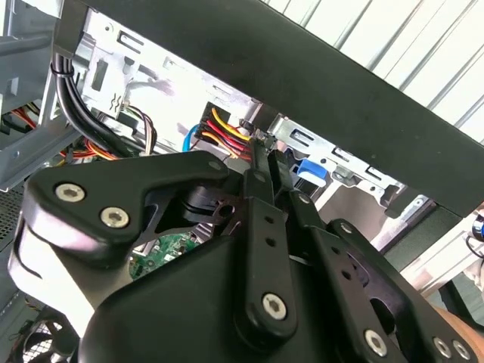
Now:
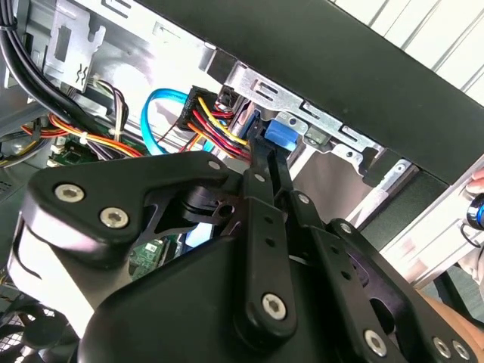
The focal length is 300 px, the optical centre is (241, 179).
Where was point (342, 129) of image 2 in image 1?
[368, 170]
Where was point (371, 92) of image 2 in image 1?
[396, 141]
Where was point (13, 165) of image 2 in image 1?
hidden
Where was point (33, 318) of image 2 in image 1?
[59, 326]
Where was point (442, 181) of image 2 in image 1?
[456, 215]
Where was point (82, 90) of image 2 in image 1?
[116, 117]
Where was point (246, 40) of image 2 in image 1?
[289, 98]
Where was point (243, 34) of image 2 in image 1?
[287, 93]
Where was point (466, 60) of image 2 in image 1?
[473, 86]
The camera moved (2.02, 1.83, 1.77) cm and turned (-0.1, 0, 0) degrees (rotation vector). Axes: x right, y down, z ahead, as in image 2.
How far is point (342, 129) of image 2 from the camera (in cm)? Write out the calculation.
In image 1: (368, 170)
Lens distortion: small
With the camera's turn undone = (368, 170) rotated by (0.1, 0, 0) degrees = (368, 169)
Shift in y = 169 - 129 = 40 px
Pixels from centre = 169 - 179 = -10 px
Depth = (focal length * move down - pixels from centre * move ahead) / shift = (300 * 1.83 - (-10) * 1.77) / 40 = (549 - (-17.7)) / 40 = 566.7 / 40 = 14.2 cm
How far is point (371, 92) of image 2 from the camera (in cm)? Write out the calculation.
In image 1: (396, 141)
Lens distortion: small
With the camera's turn undone = (396, 141) rotated by (0.1, 0, 0) degrees = (396, 140)
Shift in y = 140 - 92 = 48 px
Pixels from centre = 140 - 179 = -39 px
Depth = (focal length * move down - pixels from centre * move ahead) / shift = (300 * 1.83 - (-39) * 1.77) / 48 = (549 - (-69.03)) / 48 = 618.03 / 48 = 12.9 cm
